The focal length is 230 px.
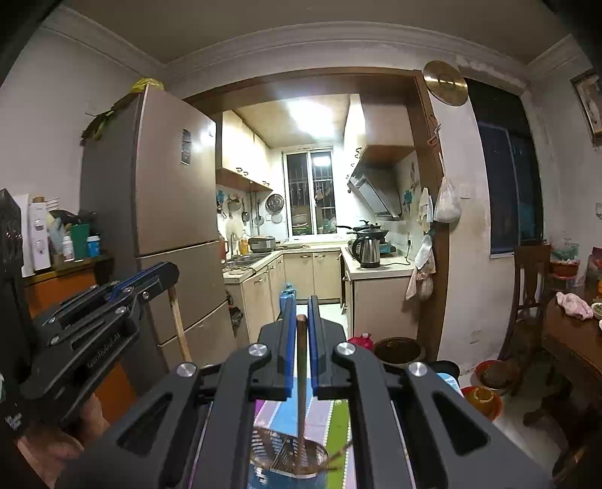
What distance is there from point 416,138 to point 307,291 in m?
2.387

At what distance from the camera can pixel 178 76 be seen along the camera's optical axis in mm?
1231

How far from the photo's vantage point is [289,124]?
8.257ft

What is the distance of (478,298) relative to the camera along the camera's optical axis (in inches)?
46.79

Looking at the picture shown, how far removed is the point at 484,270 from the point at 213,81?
2.239m

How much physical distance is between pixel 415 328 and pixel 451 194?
1041 millimetres

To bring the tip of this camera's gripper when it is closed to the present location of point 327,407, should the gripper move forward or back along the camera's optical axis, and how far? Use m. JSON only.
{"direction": "forward", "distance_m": 0.341}

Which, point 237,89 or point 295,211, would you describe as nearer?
point 237,89

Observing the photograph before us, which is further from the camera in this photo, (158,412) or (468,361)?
(468,361)

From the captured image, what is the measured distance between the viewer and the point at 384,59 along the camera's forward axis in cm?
106.1

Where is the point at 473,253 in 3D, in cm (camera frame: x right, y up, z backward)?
(107.7, -3.1, -116.0)

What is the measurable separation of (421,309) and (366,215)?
1.932 meters

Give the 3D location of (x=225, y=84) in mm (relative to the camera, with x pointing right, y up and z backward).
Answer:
(-522, 1112, -1210)

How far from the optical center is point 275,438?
0.906 feet

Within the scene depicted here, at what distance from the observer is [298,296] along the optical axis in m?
3.184

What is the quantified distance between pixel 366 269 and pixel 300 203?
2.199 meters

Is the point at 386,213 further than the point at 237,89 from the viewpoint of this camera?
Yes

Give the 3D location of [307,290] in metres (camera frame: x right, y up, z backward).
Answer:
(0.069, -0.570, -3.153)

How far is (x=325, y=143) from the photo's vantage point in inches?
128.98

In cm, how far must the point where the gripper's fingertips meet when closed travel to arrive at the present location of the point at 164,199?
90.5

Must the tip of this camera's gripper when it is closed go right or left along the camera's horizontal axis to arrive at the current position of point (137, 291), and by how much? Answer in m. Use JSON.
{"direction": "left", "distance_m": 0.108}

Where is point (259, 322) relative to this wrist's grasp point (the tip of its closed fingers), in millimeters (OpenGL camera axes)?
(-393, -628, -1855)

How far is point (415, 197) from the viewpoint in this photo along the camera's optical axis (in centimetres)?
163.4

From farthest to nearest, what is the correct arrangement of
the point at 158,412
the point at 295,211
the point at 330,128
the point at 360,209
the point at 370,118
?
the point at 295,211 > the point at 360,209 > the point at 330,128 > the point at 370,118 > the point at 158,412

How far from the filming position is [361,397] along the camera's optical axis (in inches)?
2.17

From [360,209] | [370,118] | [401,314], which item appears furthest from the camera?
[360,209]

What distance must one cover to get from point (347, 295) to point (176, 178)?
1535mm
